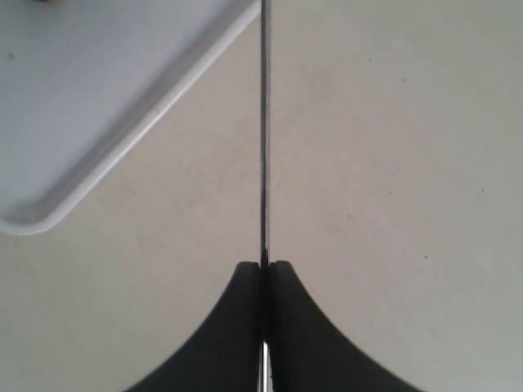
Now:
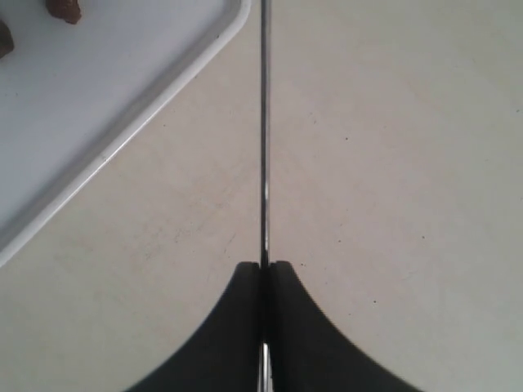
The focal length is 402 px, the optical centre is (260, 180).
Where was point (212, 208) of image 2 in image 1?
[256, 155]
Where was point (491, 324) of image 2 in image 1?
out of view
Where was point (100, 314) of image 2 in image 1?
[147, 257]
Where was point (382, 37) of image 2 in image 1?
out of view
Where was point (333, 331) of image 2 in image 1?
on the gripper
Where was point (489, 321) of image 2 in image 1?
out of view
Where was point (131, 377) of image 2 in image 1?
[176, 317]
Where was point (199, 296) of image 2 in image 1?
[243, 243]
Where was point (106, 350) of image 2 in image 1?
[153, 291]
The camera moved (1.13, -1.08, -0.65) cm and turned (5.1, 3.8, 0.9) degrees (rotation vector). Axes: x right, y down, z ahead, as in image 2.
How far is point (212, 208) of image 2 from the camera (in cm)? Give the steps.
Same point in image 1: (256, 155)
Lens distortion: small
With the camera's turn undone = (256, 155) rotated by (-5.1, -3.8, -0.9) degrees = (229, 191)
Parallax in x = 229 - 212 = 17 px
Pixels from centre = 229 - 260 = -31 px
Depth = (focal length * move right - pixels from centre * move ahead) / parallax = (402 * 1.13 - (-31) * (-0.65)) / 17 = (454.26 - 20.15) / 17 = 434.11 / 17 = 25.5 cm
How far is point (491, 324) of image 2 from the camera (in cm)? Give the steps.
Same point in image 1: out of view, so can't triangulate
Estimated depth ≈ 24.7 cm
